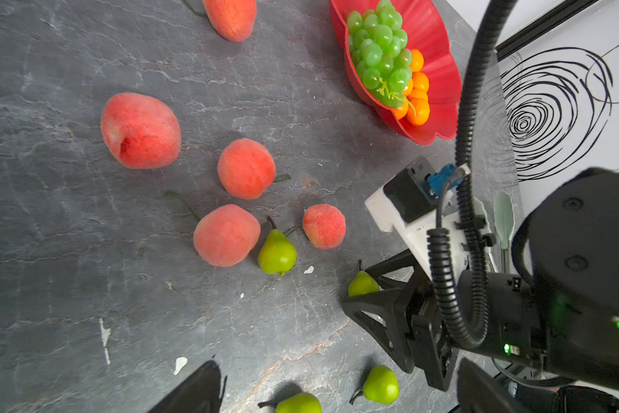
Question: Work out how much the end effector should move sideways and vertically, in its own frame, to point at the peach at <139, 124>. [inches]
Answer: Left 4.5 inches / up 2.8 inches

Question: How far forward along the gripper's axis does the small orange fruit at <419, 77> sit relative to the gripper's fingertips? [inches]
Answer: Around 14.0 inches

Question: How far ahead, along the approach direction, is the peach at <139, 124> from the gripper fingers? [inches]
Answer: Around 3.8 inches

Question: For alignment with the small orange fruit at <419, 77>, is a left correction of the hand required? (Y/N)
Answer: N

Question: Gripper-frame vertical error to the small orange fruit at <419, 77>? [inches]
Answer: Up 4.1 inches

